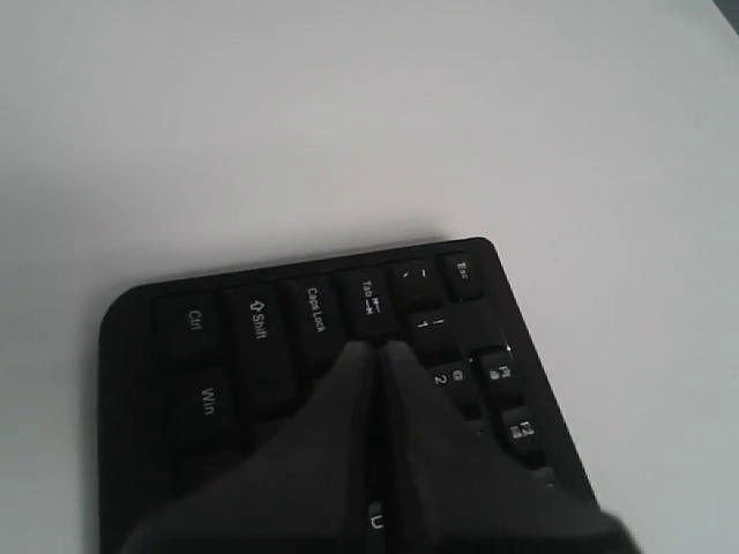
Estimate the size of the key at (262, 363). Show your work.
Real size ≈ 4.1 cm
Edges: (247, 286), (272, 414)
Size in the image = √((272 − 247)² + (414 − 286)²) = 130 px
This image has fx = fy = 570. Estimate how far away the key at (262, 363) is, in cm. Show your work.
Depth = focal length × real size / size in the image = 570 × 4.1 / 130 = 18.0 cm
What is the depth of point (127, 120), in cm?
21.9
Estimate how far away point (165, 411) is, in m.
0.163
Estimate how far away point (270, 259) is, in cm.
21.1
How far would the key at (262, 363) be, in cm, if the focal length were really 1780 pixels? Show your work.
Depth = focal length × real size / size in the image = 1780 × 4.1 / 130 = 56.1 cm
